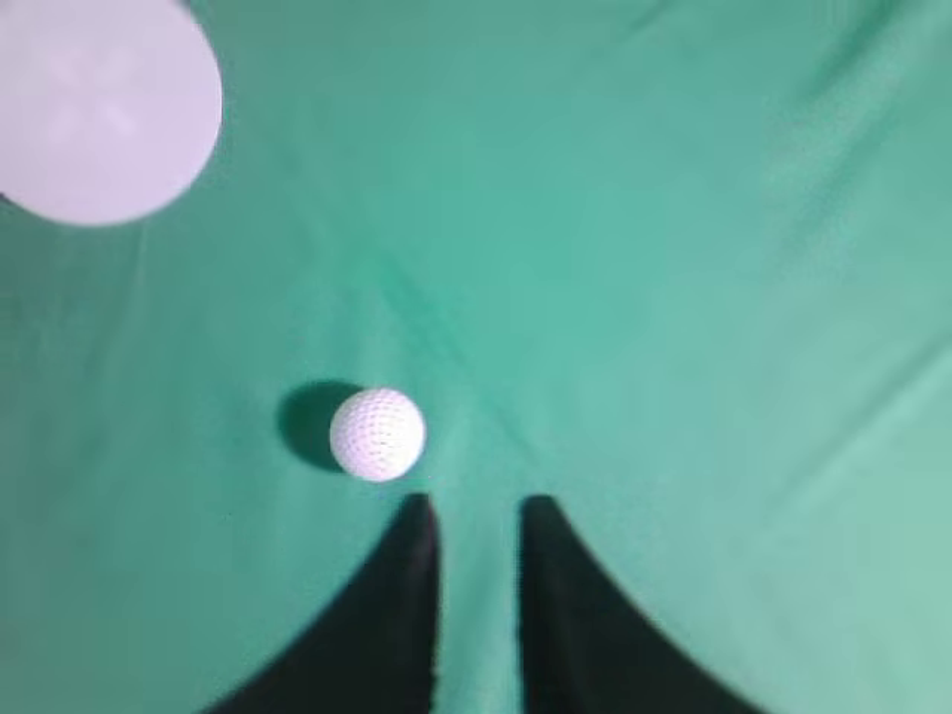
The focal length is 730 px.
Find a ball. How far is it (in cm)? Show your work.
Pixel: (378, 427)
Edge pixels: (330, 435), (424, 435)
Size in the image = 424 - 330 = 94 px
True size ≈ 4.1 cm
Depth = focal length × true size / size in the image = 730 × 4.1 / 94 = 31.8 cm
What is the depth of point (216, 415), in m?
0.346
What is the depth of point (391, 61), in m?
0.380
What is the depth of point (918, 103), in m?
0.388
